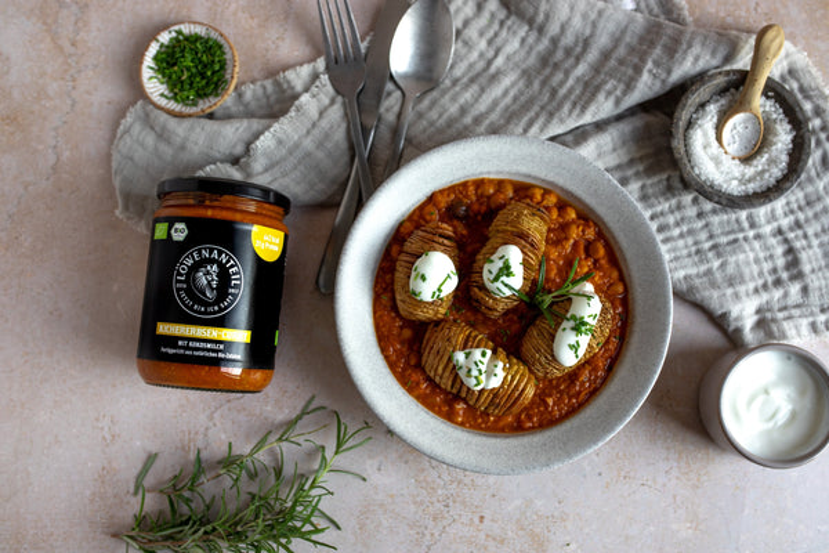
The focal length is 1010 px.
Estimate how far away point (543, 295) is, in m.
0.634
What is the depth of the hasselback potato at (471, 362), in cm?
63.6
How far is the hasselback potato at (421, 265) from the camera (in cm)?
64.0
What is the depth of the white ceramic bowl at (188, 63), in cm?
69.4
